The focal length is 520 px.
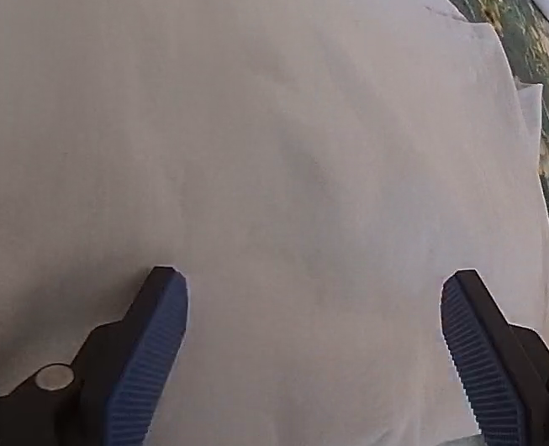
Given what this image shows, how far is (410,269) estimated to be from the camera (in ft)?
0.658

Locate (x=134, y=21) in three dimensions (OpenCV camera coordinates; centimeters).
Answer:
(-4.3, -5.8, 14.1)

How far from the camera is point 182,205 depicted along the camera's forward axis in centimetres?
14.0

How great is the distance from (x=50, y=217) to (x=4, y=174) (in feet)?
0.049

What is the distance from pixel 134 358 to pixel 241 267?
0.206 feet

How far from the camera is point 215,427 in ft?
0.430

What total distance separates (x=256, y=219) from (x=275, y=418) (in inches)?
2.36

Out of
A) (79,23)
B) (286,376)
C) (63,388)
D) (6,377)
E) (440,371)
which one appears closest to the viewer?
(63,388)

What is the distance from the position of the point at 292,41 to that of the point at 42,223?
4.57 inches

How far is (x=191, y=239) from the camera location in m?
0.140

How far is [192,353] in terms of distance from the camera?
13.2cm

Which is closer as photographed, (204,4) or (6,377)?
(6,377)

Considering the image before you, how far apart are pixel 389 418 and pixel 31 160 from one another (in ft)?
0.465

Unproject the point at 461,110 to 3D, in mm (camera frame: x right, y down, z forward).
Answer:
(102, -59, 262)

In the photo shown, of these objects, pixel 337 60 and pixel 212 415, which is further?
pixel 337 60

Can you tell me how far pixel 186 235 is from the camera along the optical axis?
0.139m

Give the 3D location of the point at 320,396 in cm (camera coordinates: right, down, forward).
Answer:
(1.4, 5.5, 15.6)

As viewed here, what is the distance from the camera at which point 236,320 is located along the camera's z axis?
0.143m

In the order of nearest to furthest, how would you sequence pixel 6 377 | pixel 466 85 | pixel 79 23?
pixel 6 377
pixel 79 23
pixel 466 85

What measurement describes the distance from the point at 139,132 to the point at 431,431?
155 mm

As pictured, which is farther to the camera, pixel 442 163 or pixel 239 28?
pixel 442 163

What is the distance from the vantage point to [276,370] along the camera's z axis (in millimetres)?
148

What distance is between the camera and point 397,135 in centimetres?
21.3
